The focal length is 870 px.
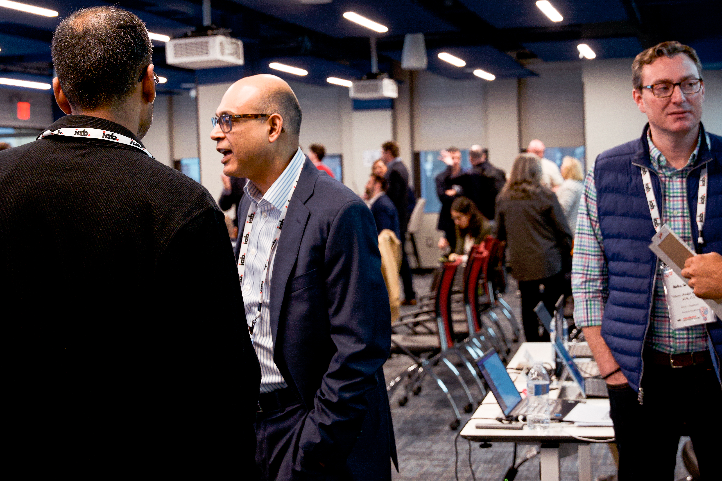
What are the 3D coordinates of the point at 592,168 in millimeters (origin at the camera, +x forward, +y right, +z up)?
(2514, 676, 211)

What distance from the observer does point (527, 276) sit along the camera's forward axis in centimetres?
698

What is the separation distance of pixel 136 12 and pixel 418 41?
11.9 ft

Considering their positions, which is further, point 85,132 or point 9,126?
point 9,126

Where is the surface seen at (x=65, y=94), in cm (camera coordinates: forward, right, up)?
(142, -48, 24)

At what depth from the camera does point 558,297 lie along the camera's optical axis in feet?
23.7

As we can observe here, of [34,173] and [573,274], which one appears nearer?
[34,173]

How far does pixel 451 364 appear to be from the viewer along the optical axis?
20.6 feet

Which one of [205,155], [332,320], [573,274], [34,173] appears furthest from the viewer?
[205,155]

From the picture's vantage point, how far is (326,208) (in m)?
2.11

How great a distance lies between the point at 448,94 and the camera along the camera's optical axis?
16.5m

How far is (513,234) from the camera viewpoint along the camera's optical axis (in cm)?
694

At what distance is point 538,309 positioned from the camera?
370cm

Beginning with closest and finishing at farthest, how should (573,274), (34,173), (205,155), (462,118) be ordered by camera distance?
(34,173)
(573,274)
(205,155)
(462,118)

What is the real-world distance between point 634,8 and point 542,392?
8.61 meters

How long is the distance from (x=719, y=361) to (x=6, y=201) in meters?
1.78

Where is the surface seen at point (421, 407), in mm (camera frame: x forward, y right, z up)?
(6266, 436, -1177)

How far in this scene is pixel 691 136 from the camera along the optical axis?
2342mm

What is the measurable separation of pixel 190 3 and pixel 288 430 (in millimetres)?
9329

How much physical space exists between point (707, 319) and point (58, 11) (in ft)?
28.5

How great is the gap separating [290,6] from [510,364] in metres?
6.47

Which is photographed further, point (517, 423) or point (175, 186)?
point (517, 423)

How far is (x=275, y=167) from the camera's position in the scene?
7.30 feet
